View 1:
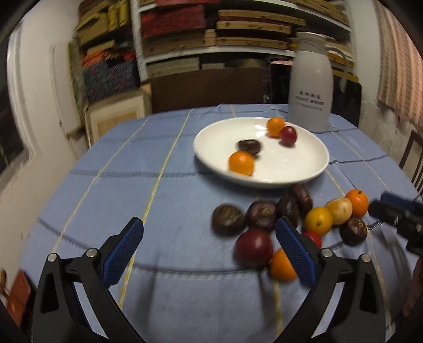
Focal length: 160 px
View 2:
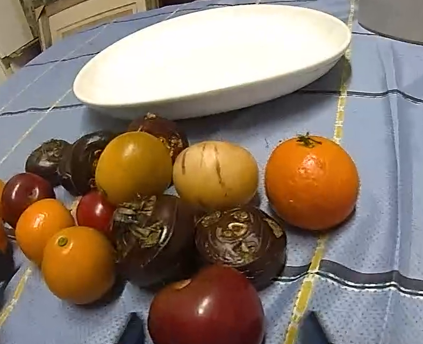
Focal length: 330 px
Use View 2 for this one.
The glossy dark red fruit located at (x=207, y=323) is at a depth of 9 cm.
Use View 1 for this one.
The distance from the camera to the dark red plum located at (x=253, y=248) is 13 cm.
